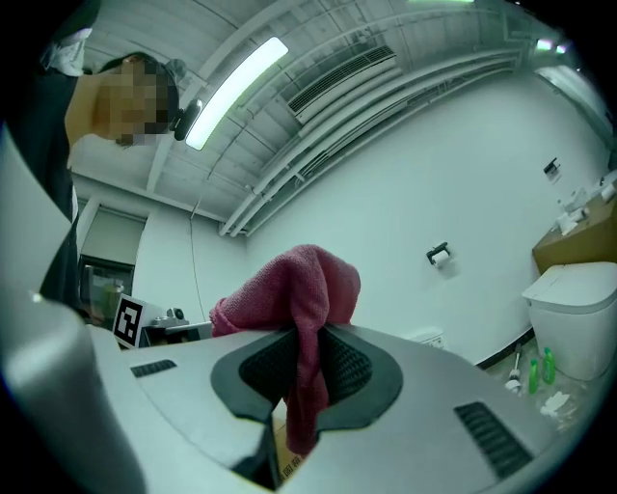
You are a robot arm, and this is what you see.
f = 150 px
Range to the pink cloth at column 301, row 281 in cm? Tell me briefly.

The depth is 9.7 centimeters.

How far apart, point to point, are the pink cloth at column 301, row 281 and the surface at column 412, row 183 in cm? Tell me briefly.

Roughly 154.6 centimeters in a straight line.

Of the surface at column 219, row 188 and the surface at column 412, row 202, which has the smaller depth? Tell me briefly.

The surface at column 412, row 202 is nearer.

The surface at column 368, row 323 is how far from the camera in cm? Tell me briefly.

The depth is 114.0 centimeters.

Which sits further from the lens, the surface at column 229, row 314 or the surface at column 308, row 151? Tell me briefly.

The surface at column 308, row 151 is further away.

